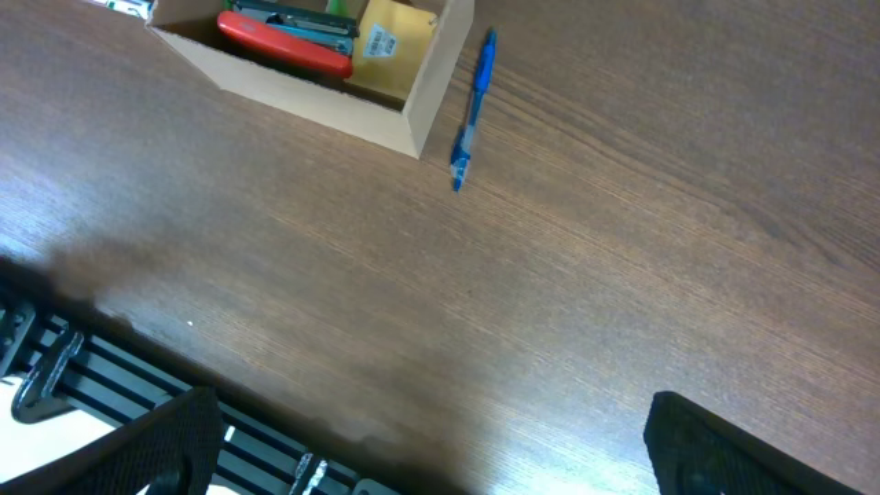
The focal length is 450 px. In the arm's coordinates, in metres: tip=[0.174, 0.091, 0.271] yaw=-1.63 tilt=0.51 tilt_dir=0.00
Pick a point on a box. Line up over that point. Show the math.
Box: pixel (382, 123)
Going straight down, the gripper lands at: (448, 314)
Offset right in the image: about -0.048 m
Offset up in the image: about 0.142 m
Image right, in the arm's axes = (cos(yaw), sin(yaw)) = (cos(-1.63), sin(-1.63)) = (-0.059, -0.998)
Image up, in the arm's axes = (-sin(yaw), cos(yaw)) = (0.998, -0.059)
Move = offset right * image right + offset up * image up = -0.048 * (-0.059, -0.998) + 0.142 * (0.998, -0.059) = (0.145, 0.040) m
New position = tip + move = (0.174, 0.091) + (0.145, 0.040) = (0.319, 0.131) m
Distance to move = sqrt(0.145^2 + 0.040^2) = 0.150 m
Lined up to begin with (within 0.02 m)? 0.150 >= 0.02, so no
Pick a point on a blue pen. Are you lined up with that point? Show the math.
Blue pen: pixel (459, 162)
Going straight down, the gripper lands at: (448, 314)
Offset right in the image: about 0.009 m
Offset up in the image: about 0.129 m
Image right, in the arm's axes = (cos(yaw), sin(yaw)) = (cos(-1.63), sin(-1.63)) = (-0.059, -0.998)
Image up, in the arm's axes = (-sin(yaw), cos(yaw)) = (0.998, -0.059)
Move = offset right * image right + offset up * image up = 0.009 * (-0.059, -0.998) + 0.129 * (0.998, -0.059) = (0.128, -0.017) m
New position = tip + move = (0.174, 0.091) + (0.128, -0.017) = (0.302, 0.074) m
Distance to move = sqrt(0.128^2 + (-0.017)^2) = 0.129 m
Lined up (within 0.02 m)? 0.129 >= 0.02, so no
